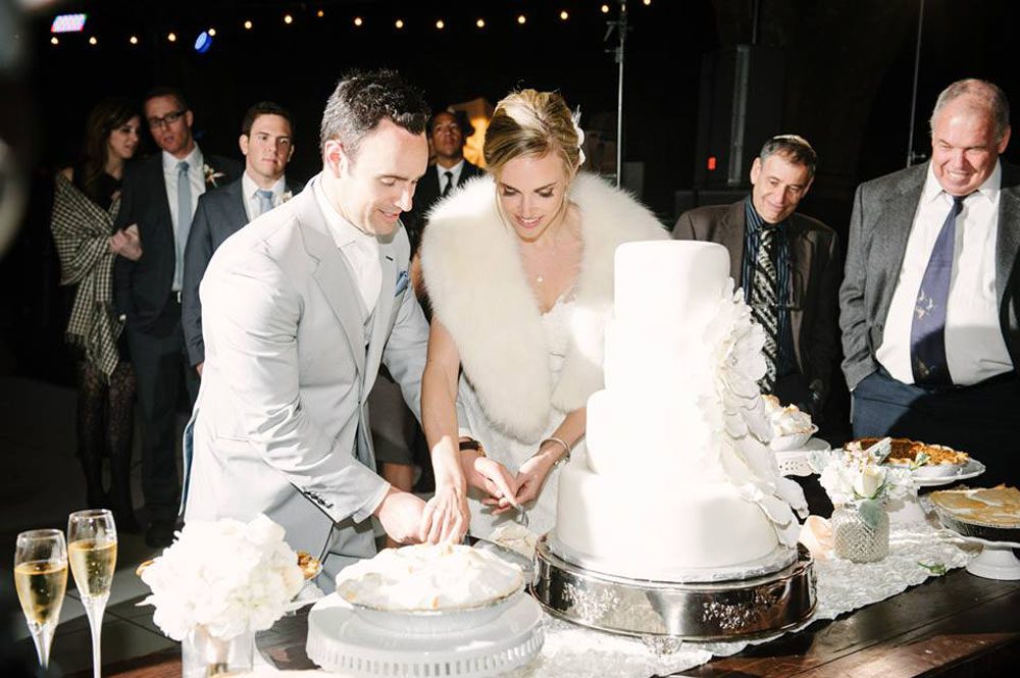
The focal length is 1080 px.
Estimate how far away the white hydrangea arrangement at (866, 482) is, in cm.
234.8
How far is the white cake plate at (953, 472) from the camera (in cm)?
273.8
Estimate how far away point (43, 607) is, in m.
1.400
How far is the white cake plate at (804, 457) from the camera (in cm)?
295.1
